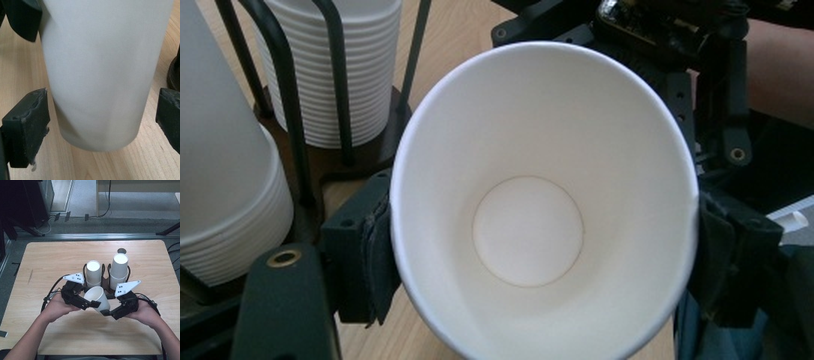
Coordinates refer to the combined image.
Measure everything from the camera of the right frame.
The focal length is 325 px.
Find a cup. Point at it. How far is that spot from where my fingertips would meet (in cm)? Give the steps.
Where the fingertips would meet: pixel (526, 198), depth: about 11.2 cm
Cup: pixel (527, 225), depth: about 13.0 cm
Forward = object depth - fingertip depth = 13.0 - 11.2 = 1.8 cm
Right of the fingertips: about 0.2 cm
Down from the fingertips: about 1.2 cm
Total distance = sqrt(forward^2 + right^2 + down^2) = sqrt(1.8^2 + 0.2^2 + 1.2^2) = 2.2 cm
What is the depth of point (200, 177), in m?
0.112
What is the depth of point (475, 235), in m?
0.132
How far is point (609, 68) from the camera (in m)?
0.083
